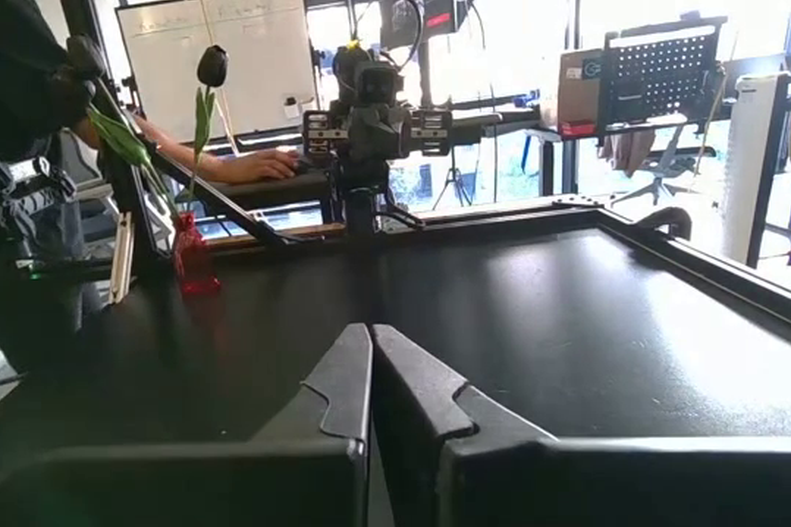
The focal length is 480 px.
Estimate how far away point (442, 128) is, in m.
0.594
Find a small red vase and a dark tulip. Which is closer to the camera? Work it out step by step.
Small red vase: at (192, 270), depth ≈ 68.0 cm
Dark tulip: at (212, 65), depth ≈ 56.2 cm
Depths: 56.2 < 68.0
Closer to the camera: dark tulip
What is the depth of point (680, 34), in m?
2.024
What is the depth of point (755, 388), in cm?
34.6
